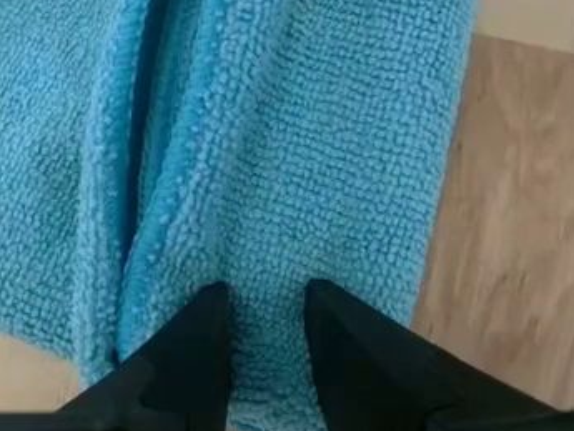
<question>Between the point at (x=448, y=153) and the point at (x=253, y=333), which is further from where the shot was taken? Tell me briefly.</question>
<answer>Probably the point at (x=448, y=153).</answer>
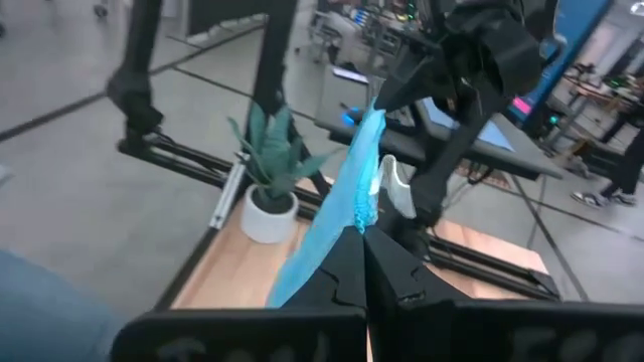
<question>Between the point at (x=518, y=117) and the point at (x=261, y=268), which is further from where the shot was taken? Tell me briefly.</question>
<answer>Probably the point at (x=518, y=117).</answer>
